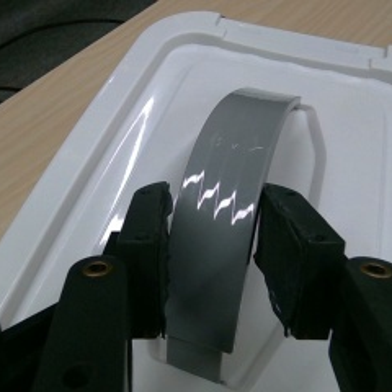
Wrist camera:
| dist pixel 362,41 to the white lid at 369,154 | 251 mm |
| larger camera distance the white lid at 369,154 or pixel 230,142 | the white lid at 369,154 |
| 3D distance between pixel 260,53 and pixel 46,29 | 1498 mm |
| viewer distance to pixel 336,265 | 77 mm |
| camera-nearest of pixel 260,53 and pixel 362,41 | pixel 260,53 |
